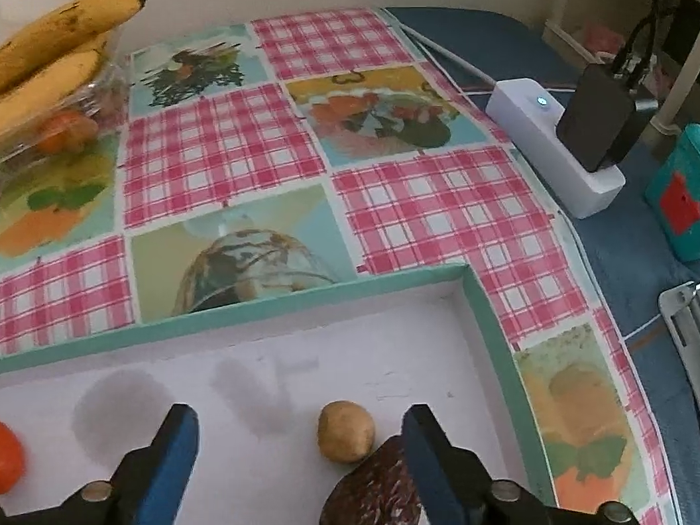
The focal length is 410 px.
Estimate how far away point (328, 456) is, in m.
0.158
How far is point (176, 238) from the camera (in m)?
0.215
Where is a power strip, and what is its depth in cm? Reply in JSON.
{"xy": [550, 151], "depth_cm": 21.8}
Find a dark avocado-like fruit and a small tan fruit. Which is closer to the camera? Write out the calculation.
Dark avocado-like fruit: at (371, 509), depth: about 13.2 cm
Small tan fruit: at (345, 431), depth: about 15.4 cm
Comparison: 13.2 < 15.4
Closer: dark avocado-like fruit
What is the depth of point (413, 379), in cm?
18.1
